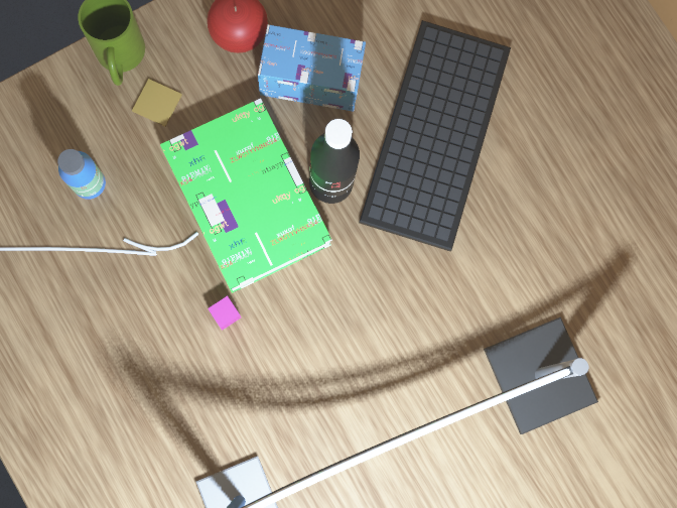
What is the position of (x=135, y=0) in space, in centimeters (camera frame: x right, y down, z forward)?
(-48.9, -61.1, 237.2)

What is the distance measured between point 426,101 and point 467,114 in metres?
0.059

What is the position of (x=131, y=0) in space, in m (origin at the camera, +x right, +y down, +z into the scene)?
(-0.499, -0.611, 2.371)

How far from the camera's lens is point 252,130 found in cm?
130.9

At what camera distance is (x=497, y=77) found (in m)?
1.360

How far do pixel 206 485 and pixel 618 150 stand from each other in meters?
0.716

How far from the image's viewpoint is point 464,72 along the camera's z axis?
1.356 metres

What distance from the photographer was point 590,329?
1.318 metres

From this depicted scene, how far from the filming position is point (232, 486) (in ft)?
4.095

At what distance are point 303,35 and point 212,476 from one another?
58.0 cm

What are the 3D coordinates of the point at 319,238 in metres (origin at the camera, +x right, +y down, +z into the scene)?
(-0.024, -0.020, 1.288)

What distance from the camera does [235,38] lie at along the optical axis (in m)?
1.304

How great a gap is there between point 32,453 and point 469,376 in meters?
0.574

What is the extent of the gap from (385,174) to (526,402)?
0.354 metres

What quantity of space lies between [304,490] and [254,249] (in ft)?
1.041

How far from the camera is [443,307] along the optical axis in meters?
1.315

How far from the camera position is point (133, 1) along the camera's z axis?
2.371m

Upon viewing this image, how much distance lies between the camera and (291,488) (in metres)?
1.047
